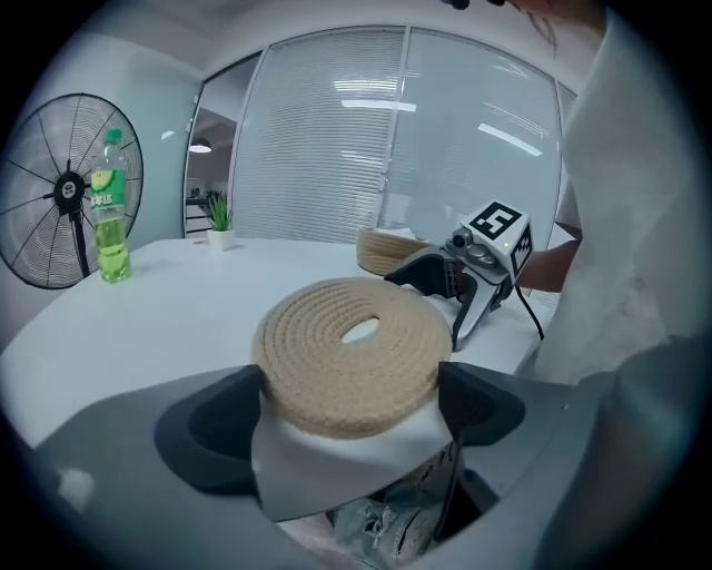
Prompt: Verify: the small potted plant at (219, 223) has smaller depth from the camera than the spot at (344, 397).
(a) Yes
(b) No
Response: b

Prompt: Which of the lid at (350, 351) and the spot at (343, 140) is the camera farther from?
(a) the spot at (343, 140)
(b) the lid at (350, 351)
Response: a

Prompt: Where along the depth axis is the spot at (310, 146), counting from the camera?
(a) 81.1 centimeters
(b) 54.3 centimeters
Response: a

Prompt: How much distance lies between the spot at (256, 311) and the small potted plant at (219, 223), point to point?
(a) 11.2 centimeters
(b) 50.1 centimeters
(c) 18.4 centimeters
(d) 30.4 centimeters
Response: d

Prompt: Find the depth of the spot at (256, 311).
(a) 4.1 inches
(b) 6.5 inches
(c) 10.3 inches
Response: b

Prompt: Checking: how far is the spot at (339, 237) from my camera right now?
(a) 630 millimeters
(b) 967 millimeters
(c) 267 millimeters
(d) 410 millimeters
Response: b

